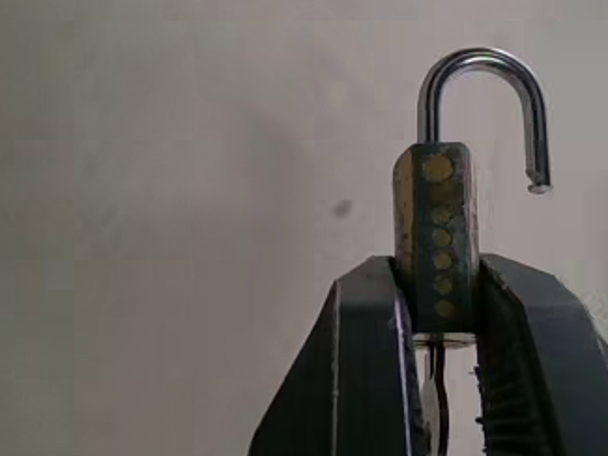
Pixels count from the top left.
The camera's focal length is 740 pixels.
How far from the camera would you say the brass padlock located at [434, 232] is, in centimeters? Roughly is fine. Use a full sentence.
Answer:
From where the picture was taken, the brass padlock located at [434, 232] is about 9 centimeters away.
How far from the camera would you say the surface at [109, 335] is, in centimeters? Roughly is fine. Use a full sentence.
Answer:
From where the picture was taken, the surface at [109, 335] is about 10 centimeters away.
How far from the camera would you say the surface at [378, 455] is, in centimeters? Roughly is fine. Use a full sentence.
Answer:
From where the picture was taken, the surface at [378, 455] is about 6 centimeters away.
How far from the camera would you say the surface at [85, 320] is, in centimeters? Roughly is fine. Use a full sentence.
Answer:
From where the picture was taken, the surface at [85, 320] is about 10 centimeters away.
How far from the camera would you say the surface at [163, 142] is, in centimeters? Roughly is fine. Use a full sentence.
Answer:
From where the picture was taken, the surface at [163, 142] is about 11 centimeters away.
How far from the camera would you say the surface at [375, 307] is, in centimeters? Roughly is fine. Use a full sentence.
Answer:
From where the picture was taken, the surface at [375, 307] is about 9 centimeters away.
